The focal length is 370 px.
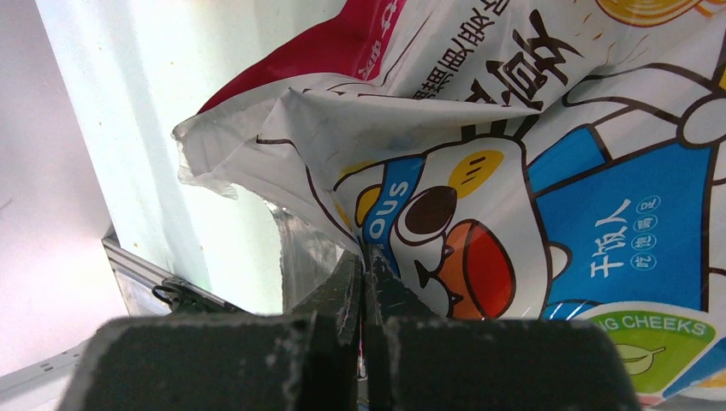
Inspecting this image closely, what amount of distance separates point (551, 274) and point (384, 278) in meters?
0.08

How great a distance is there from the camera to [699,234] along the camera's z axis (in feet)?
0.43

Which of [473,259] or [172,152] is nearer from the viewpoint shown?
[473,259]

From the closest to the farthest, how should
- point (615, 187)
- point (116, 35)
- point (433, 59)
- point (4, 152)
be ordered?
point (615, 187)
point (433, 59)
point (116, 35)
point (4, 152)

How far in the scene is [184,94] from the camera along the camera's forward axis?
0.43 metres

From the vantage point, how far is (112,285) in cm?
79.3

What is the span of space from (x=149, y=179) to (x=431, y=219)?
0.54 metres

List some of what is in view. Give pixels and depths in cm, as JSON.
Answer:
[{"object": "bag", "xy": [514, 171], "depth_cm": 14.9}]

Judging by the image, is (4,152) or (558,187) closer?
(558,187)

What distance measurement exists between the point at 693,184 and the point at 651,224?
20 mm

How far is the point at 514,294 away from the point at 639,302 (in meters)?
0.05

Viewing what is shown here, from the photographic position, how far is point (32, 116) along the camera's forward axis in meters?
0.60

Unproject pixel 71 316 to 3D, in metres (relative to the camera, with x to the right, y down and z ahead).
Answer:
(-0.596, 0.221, 0.737)

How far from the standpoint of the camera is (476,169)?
152 mm

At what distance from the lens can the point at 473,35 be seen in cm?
15.6

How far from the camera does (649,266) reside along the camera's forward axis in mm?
137

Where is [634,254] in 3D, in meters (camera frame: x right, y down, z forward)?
(0.101, 0.018, 0.137)

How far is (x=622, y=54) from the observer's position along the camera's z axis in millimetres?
148
